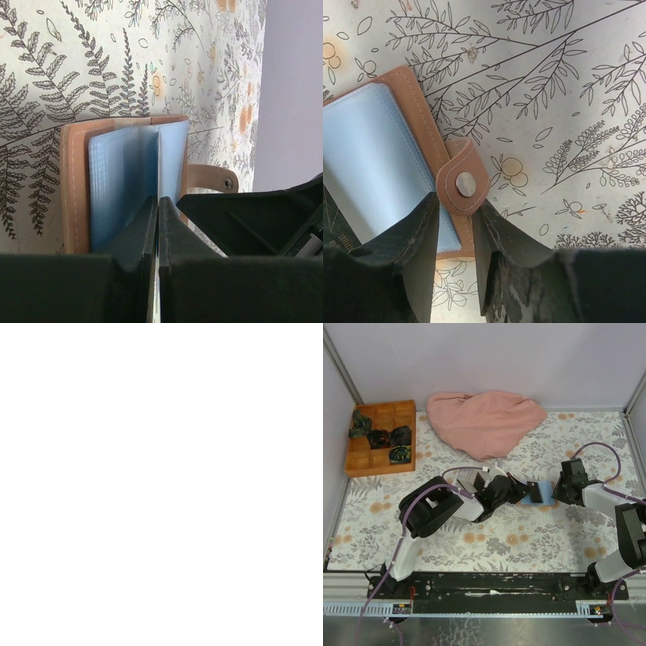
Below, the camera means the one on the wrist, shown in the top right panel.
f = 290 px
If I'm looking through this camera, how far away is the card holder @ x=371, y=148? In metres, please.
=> I'd say 0.141 metres.
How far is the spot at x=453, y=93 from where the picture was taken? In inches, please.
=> Around 5.4 inches.
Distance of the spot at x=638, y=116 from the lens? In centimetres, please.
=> 13.0 centimetres or so.
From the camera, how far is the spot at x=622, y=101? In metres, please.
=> 0.129 metres or so.
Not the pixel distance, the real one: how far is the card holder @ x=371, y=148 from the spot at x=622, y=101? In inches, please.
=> I get 4.6 inches.
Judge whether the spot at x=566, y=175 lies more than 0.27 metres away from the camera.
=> No.
